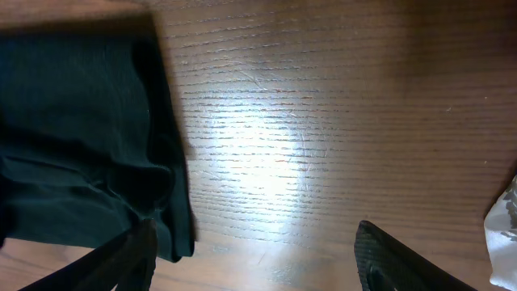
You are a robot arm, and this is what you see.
1. Current distance from fingertips to the black fabric seen at (94, 168)?
A) 4.9 inches B) 7.6 inches
A) 4.9 inches
2. By how much should the gripper move forward to bring its tips level with the cloth seen at (502, 217)?
A) 3.1 inches B) 1.8 inches C) 5.1 inches D) 1.1 inches
B) 1.8 inches
3. left or right for the cloth seen at (502, 217)
A) left B) right
B) right
